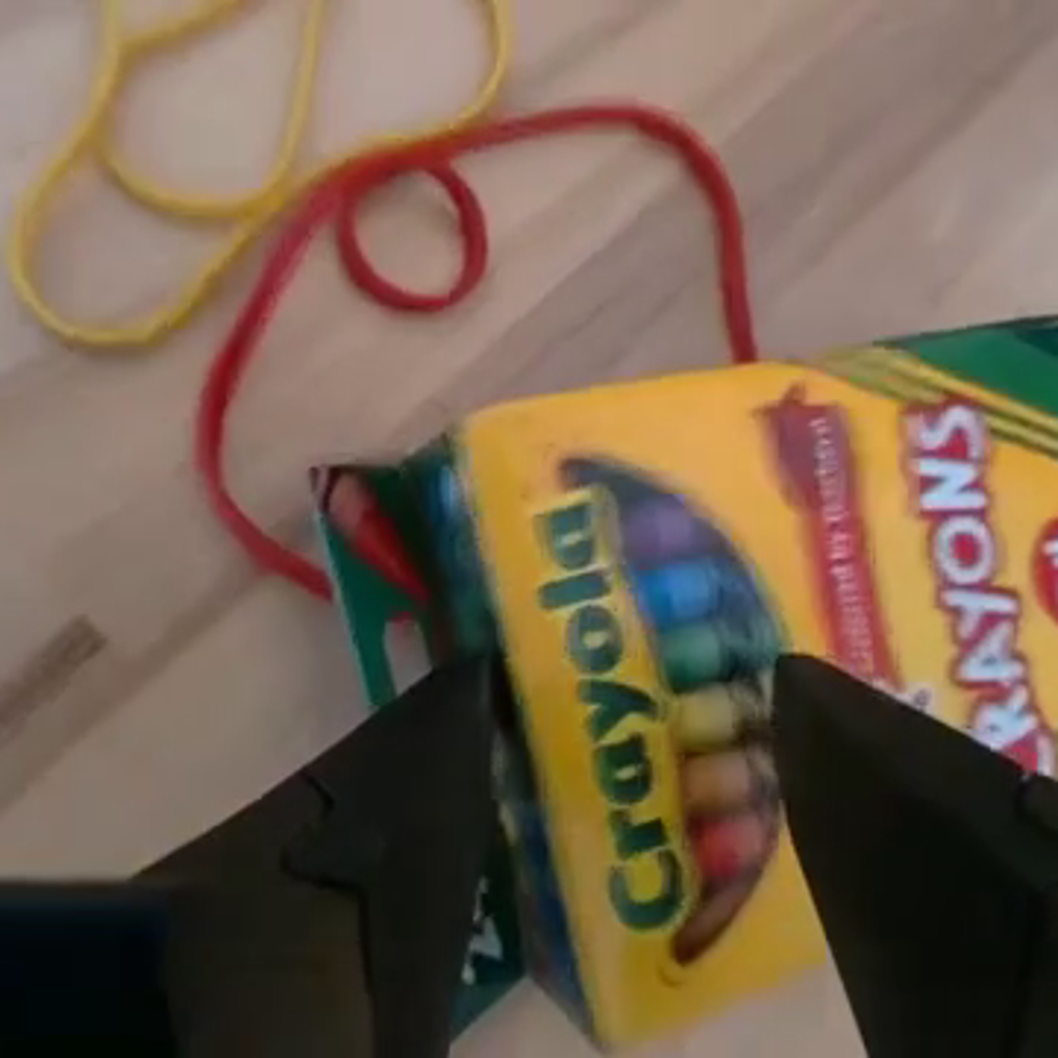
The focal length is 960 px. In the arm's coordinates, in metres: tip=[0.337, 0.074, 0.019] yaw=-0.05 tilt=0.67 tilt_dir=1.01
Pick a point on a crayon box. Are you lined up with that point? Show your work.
Crayon box: pixel (847, 509)
Where the gripper would land if lowered straight down: (639, 703)
Offset right in the image ≈ 0.027 m
Offset up in the image ≈ 0.024 m
Image right, in the arm's axes = (cos(yaw), sin(yaw)) = (cos(-0.05), sin(-0.05)) = (0.999, -0.050)
Image up, in the arm's axes = (-sin(yaw), cos(yaw)) = (0.050, 0.999)
Move = offset right * image right + offset up * image up = 0.027 * (0.999, -0.050) + 0.024 * (0.050, 0.999) = (0.028, 0.023) m
New position = tip + move = (0.337, 0.074) + (0.028, 0.023) = (0.365, 0.097) m
Distance to move = sqrt(0.028^2 + 0.023^2) = 0.036 m
Lined up (within 0.02 m)? 0.036 >= 0.02, so no
